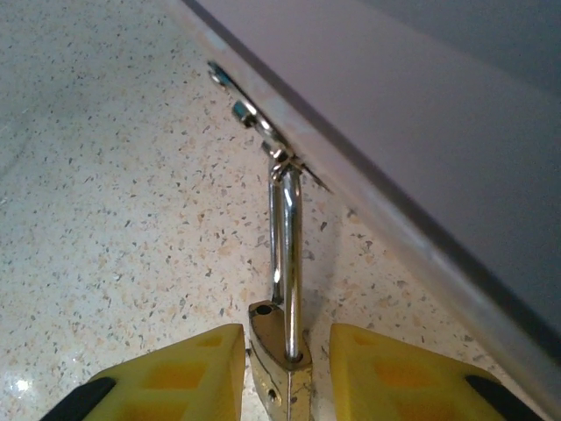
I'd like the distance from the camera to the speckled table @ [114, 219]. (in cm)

17.8 cm

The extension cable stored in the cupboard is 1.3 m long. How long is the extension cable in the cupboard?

The extension cable is 1.3 m long.

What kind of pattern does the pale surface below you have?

small brown and grey speckles

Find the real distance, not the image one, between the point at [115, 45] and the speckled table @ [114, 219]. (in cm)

11.8 cm

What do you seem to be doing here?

handling a padlock

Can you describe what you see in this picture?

A brass-coloured padlock with a long shiny shackle hangs from a metal fitting on the edge of a grey panel, above a pale speckled surface, with two yellow gripper fingers at the bottom.

